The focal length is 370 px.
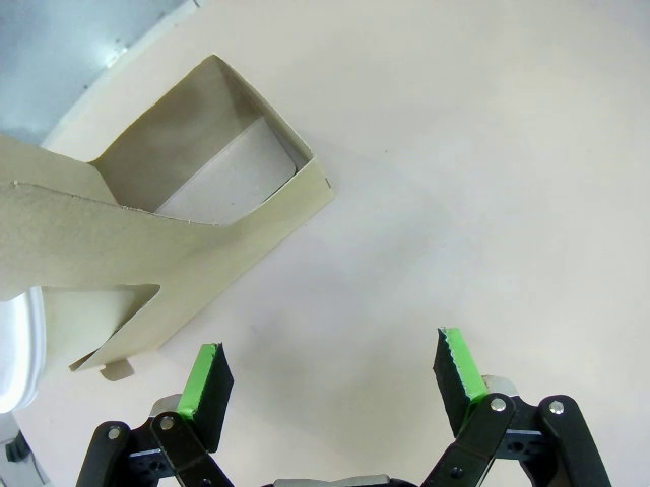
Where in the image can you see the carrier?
[153,224]

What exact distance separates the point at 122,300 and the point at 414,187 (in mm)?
191

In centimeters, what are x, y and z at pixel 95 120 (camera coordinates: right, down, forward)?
(-21.7, -12.2, 28.7)

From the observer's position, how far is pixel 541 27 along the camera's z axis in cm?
23.3

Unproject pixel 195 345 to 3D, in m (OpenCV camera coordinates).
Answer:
(-0.095, 0.071, 0.254)

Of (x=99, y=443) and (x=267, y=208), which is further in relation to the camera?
(x=267, y=208)

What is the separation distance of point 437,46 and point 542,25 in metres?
0.105

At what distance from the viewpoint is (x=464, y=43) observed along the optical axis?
0.242m

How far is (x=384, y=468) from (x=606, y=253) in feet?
0.738

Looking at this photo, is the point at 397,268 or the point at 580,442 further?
the point at 397,268

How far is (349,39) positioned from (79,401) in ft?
1.291

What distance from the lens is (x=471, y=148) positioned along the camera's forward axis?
236 millimetres

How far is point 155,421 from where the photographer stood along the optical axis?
8.9cm

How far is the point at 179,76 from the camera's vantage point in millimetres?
276

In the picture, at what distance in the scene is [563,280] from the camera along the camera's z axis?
0.219 meters

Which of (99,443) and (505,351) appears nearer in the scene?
(99,443)

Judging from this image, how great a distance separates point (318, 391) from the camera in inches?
9.40

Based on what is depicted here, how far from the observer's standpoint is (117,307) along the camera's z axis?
16.3 centimetres
